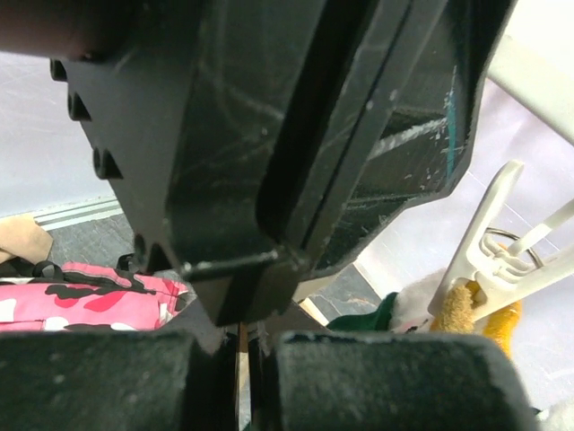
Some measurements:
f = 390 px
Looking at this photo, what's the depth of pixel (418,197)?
It's roughly 100 millimeters from the lens.
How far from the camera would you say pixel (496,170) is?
Approximately 503 millimeters.
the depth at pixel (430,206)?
Roughly 580 millimeters from the viewpoint.
